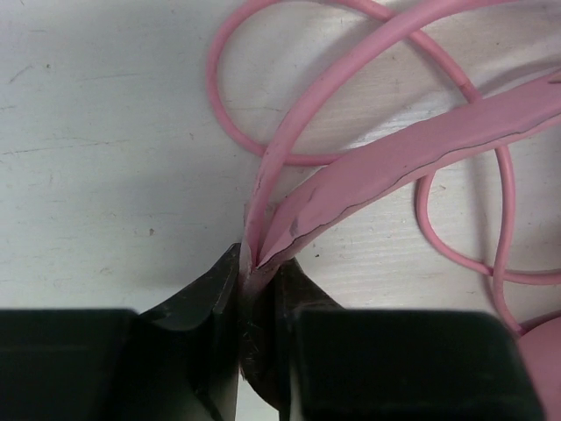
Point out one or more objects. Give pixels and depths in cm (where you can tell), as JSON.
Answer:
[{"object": "headband", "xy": [395, 162], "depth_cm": 10.0}, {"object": "thin pink strand", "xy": [292, 132]}]

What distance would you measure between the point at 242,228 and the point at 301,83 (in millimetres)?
62

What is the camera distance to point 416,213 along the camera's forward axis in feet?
0.47

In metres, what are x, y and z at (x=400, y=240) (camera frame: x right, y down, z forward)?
(0.055, 0.012, 0.149)

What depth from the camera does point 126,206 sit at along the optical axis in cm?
14.0

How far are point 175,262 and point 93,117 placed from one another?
0.07 meters

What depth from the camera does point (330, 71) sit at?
117mm

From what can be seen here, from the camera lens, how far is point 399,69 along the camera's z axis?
0.12 metres

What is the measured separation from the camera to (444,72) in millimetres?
118

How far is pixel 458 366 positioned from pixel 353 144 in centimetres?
10.7

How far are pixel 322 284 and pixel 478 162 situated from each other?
82mm

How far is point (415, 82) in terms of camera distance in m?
0.12

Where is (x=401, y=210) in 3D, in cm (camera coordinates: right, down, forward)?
(5.3, -0.1, 14.2)

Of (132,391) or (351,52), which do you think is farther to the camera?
(351,52)

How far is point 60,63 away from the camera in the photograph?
0.380ft

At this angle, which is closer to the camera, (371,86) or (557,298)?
(371,86)

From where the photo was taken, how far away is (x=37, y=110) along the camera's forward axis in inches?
4.83
